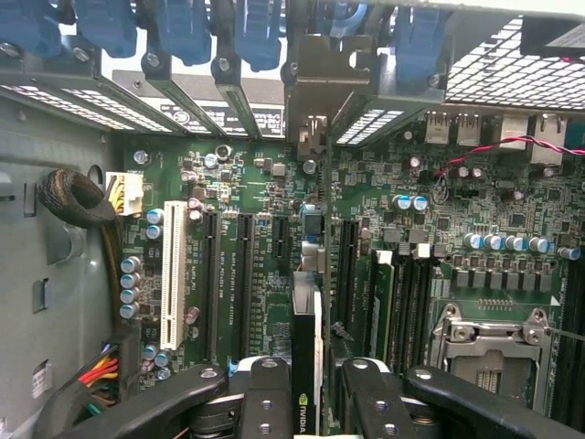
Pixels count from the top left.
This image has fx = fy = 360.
more distant: pixel (x=66, y=131) or pixel (x=22, y=69) = pixel (x=66, y=131)
lens-to-motherboard at (x=274, y=302) distance = 8.7 in
pixel (x=377, y=228) observed depth = 8.6 in
lens-to-gpu at (x=306, y=366) distance = 5.2 in
distance from camera to pixel (x=319, y=380) = 5.2 in
